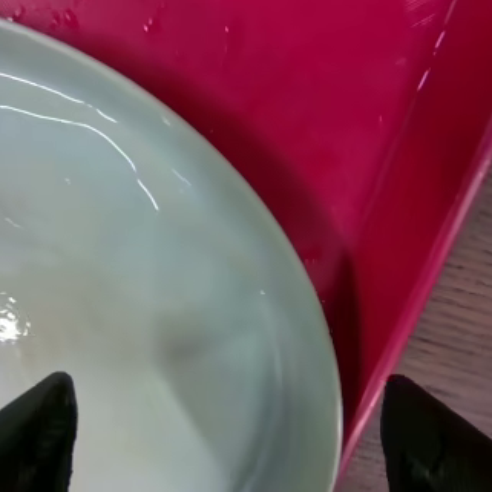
**Question:** In terms of the image's left and right, which way does the plate located at x=57, y=241 go to reach the red tray located at x=341, y=52?
**Answer:** right

**Question:** gripper needs to back off from the plate located at x=57, y=241 — up or down in the frame?
**Answer:** down

**Question:** With respect to the plate located at x=57, y=241, does the red tray located at x=341, y=52 appear down or up in the frame?
**Answer:** up

